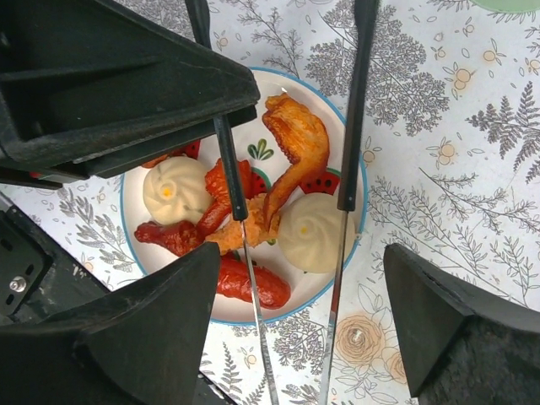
- Tell me the distance from the camera to the spot at (204, 59). No need to be exact. Reply in plain English.
- It's about 0.14 metres away.
- Tell me the distance from the camera to the spot at (186, 40). No need to be exact. Reply in plain English.
- It's about 0.14 metres away.
- Tell me the distance from the camera to the spot at (408, 18). No need to be exact. Reply in plain English.
- It's about 0.28 metres away.
- Tell me the distance from the camera to the spot at (256, 130). No need to be exact. Reply in plain English.
- It's about 0.31 metres away.
- Tell me the distance from the camera to the spot at (326, 206). No need to be exact. Reply in plain English.
- It's about 0.25 metres away.
